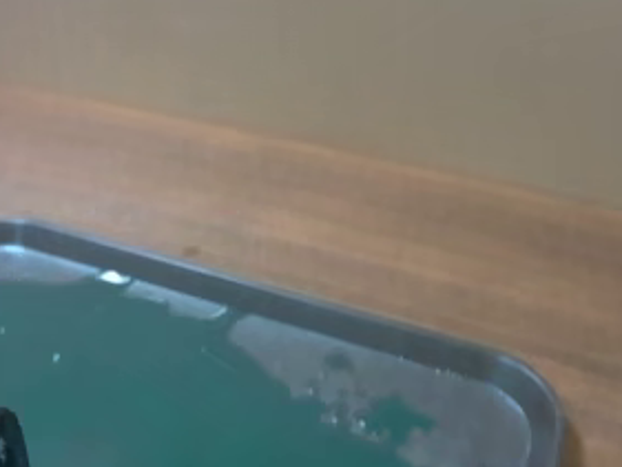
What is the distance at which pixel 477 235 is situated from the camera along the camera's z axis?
0.533m

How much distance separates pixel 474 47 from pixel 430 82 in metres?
0.050

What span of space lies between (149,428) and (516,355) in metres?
0.205

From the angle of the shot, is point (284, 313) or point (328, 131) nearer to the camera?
point (284, 313)

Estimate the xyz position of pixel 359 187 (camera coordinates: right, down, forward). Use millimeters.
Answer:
(42, -40, 600)

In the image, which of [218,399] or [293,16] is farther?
[293,16]

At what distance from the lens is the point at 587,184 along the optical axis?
1.933ft

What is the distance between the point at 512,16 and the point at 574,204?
163mm

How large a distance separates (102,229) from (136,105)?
0.261 metres

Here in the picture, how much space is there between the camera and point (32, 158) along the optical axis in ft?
2.078

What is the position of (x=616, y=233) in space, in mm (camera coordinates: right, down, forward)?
(238, 0, 543)

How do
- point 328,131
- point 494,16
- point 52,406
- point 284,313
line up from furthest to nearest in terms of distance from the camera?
point 328,131
point 494,16
point 284,313
point 52,406

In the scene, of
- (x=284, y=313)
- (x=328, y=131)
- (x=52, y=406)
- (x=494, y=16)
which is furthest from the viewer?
(x=328, y=131)

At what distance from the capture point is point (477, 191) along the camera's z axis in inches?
23.54

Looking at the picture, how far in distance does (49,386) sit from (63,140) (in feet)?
1.128

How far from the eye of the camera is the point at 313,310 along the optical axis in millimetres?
429

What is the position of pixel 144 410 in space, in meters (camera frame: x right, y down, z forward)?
(-0.080, 0.086, 0.367)

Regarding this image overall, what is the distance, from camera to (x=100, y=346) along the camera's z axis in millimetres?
410

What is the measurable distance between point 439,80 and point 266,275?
0.799ft

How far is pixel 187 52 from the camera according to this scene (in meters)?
0.699

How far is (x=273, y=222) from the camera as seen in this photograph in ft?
1.780

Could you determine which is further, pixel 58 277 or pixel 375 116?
pixel 375 116

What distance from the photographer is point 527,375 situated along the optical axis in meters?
0.374
